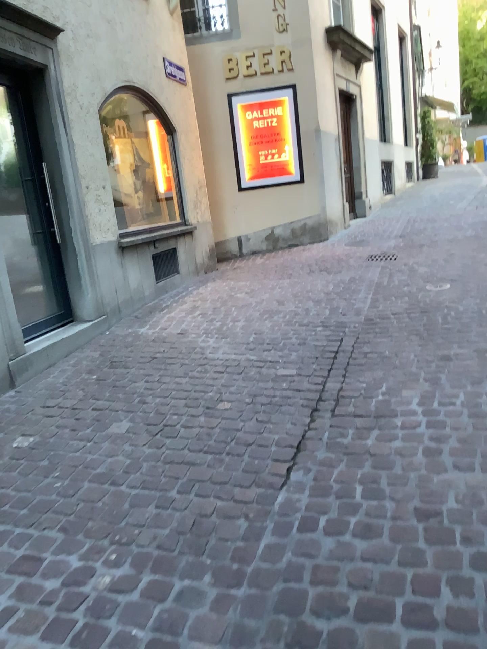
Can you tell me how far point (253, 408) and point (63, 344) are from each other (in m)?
1.71

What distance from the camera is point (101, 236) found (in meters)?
4.67

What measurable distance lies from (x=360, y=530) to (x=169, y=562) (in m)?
0.66

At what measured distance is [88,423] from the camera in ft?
9.26

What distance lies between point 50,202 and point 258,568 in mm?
3307

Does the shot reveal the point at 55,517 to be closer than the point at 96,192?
Yes

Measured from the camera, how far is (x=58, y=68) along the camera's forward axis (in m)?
4.15

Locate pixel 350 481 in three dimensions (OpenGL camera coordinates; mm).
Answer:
(430, -657, -2158)

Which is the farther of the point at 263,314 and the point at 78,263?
the point at 263,314

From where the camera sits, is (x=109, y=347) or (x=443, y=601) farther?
(x=109, y=347)

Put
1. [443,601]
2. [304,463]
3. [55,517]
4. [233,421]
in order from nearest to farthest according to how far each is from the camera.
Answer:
[443,601], [55,517], [304,463], [233,421]

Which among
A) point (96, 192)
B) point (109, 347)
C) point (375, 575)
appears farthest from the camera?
point (96, 192)

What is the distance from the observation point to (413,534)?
180cm

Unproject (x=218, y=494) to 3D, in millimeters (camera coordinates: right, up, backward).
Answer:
(-97, -709, -2164)

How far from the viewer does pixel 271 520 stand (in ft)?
6.53

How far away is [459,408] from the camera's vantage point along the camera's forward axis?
261 cm

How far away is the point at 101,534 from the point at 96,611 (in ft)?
1.16

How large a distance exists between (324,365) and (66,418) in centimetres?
159

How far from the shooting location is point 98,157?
4676 mm

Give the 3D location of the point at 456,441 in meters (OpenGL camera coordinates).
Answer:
(0.92, -0.53, -2.33)

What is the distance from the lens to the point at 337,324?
4.24 m

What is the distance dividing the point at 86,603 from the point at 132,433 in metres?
1.08

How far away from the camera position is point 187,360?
12.1ft
